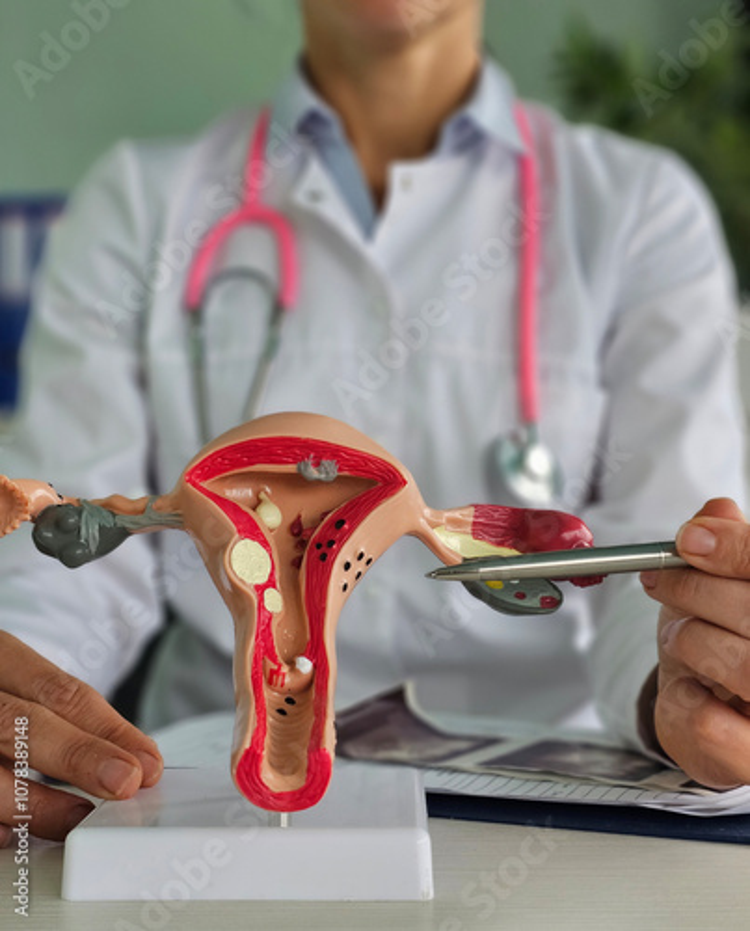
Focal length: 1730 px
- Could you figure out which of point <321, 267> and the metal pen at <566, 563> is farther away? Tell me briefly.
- I'd go with point <321, 267>.
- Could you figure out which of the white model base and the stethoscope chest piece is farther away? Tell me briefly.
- I'd go with the stethoscope chest piece.
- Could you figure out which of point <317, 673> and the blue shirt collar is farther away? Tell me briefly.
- I'd go with the blue shirt collar.
